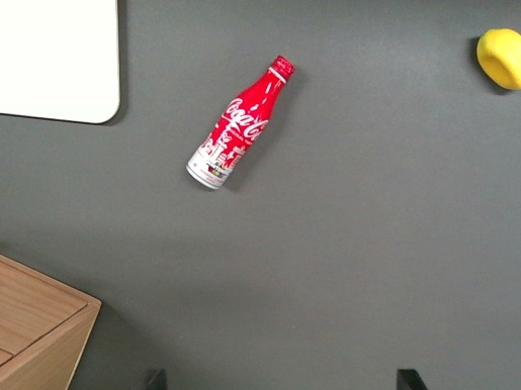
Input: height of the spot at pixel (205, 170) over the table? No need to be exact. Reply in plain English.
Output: Its height is 5cm.
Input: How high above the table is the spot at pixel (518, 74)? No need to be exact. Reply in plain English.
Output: Its height is 4cm.
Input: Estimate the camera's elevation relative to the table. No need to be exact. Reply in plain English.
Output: It's 55cm up.
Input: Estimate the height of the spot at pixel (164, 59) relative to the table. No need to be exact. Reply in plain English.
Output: Its height is 0cm.
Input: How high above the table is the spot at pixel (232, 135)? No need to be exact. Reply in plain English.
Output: It's 5cm up.
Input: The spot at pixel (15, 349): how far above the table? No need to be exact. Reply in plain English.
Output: Its height is 16cm.
